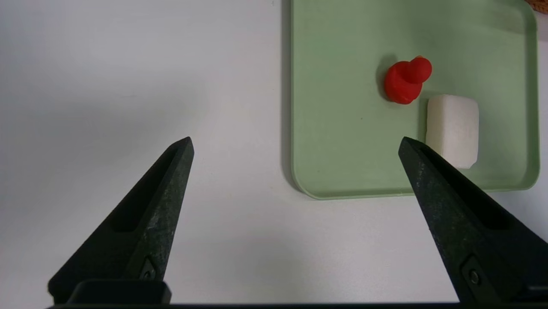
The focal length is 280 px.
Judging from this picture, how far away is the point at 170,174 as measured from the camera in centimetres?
9.5

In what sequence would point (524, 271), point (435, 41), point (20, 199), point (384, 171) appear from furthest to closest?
point (435, 41), point (384, 171), point (20, 199), point (524, 271)

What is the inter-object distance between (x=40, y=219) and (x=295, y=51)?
0.271 metres

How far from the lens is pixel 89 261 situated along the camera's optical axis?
0.065m

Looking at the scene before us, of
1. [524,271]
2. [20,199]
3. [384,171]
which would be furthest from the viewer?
[384,171]

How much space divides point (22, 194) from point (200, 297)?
0.169 m

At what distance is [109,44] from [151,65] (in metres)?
0.037

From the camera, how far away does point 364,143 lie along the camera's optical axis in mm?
310

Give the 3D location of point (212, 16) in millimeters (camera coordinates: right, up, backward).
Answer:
(-57, 130, -264)

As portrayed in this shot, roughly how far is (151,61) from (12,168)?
5.42 inches

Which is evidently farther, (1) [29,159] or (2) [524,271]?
(1) [29,159]

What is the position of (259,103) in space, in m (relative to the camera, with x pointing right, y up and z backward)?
(-0.012, 0.049, -0.276)

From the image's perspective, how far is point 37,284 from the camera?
0.711 ft

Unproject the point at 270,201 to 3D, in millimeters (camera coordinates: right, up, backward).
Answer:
(-1, -50, -278)

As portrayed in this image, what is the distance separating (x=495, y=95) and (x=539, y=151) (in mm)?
113

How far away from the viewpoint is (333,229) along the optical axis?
299 millimetres

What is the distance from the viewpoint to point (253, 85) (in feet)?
0.901

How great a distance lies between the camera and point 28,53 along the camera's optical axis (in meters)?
0.220

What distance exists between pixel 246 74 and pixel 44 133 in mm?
178

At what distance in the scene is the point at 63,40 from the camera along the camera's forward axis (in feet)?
0.744

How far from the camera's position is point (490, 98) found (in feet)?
1.229

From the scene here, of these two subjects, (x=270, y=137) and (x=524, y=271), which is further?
(x=270, y=137)

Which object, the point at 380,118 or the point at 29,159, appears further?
the point at 380,118
